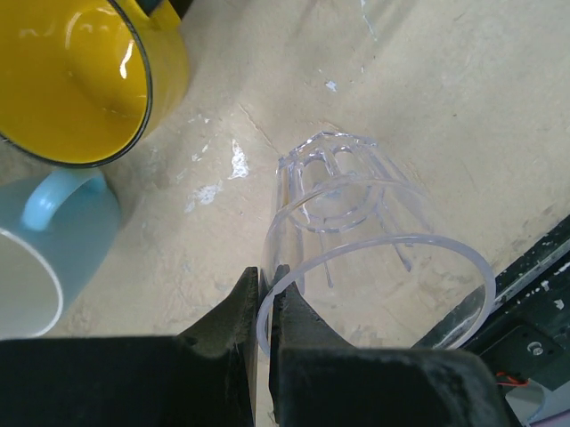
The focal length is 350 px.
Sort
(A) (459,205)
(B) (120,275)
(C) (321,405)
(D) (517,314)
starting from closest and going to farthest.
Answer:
1. (C) (321,405)
2. (A) (459,205)
3. (B) (120,275)
4. (D) (517,314)

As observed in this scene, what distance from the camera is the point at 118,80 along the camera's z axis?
231mm

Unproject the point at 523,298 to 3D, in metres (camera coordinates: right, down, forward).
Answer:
(0.220, 0.077, 0.322)

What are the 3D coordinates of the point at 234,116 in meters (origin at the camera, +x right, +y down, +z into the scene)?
(-0.039, -0.071, 0.246)

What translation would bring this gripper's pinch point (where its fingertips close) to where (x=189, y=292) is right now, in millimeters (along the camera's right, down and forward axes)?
(-84, 45, 170)

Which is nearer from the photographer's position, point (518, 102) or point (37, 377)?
point (37, 377)

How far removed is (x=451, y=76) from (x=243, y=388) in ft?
0.80

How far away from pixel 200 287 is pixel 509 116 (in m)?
0.28

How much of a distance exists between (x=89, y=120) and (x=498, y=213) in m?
0.31

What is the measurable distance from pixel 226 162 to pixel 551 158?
0.25 meters

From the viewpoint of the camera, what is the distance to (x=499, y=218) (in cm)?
28.7

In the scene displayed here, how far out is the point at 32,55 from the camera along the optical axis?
188 millimetres

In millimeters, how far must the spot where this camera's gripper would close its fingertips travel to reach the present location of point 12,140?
142

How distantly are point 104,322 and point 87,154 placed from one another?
22.0 centimetres

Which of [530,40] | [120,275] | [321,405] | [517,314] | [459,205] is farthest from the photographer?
[517,314]

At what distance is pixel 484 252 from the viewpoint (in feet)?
0.99

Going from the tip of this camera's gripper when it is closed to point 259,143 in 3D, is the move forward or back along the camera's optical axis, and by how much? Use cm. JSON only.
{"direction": "forward", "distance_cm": 10.7}

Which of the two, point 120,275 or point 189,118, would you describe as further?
point 120,275

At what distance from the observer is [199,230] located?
288 millimetres

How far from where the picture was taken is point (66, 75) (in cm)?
21.5

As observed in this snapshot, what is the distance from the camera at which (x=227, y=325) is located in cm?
8.4

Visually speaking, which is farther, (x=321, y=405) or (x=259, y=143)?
(x=259, y=143)

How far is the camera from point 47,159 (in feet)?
0.56

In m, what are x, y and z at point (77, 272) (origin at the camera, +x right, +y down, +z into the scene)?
(-0.124, 0.033, 0.201)

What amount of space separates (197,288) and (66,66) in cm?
19.8

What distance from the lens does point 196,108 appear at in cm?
24.3

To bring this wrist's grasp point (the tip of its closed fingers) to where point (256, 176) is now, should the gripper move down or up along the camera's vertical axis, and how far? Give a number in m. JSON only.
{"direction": "up", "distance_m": 0.056}
